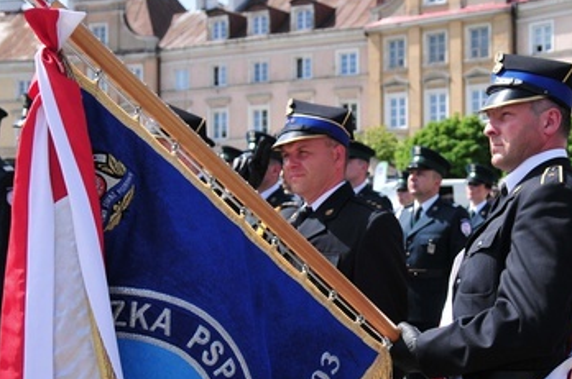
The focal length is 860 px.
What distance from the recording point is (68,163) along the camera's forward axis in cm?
270

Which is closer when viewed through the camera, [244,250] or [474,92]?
[244,250]

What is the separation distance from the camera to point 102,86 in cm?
286

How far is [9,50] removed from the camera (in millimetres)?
58550

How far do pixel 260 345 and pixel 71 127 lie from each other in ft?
2.90

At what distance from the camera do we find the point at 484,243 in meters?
2.85

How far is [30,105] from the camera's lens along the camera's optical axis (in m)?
2.84

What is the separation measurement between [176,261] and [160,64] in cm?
5342

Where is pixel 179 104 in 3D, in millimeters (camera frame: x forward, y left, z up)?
(54419, 6384, 5203)

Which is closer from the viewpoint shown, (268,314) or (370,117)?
(268,314)

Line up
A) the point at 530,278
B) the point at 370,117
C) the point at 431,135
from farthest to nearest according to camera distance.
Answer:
the point at 370,117 → the point at 431,135 → the point at 530,278

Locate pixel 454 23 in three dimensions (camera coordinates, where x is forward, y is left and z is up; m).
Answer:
(44.19, -8.67, 8.55)

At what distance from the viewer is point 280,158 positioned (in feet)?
25.4

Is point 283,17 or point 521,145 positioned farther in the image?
point 283,17

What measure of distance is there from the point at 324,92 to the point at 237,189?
47.0 metres

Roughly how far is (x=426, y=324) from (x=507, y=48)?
3769 centimetres

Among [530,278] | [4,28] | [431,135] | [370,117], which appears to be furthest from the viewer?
[4,28]

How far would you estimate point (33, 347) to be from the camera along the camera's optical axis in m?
2.60

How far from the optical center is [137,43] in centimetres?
5491

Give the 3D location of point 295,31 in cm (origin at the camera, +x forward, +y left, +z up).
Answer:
(5069, -59, 910)

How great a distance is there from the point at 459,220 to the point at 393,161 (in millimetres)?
35266

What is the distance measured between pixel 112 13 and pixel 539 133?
2165 inches

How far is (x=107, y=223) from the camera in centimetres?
280
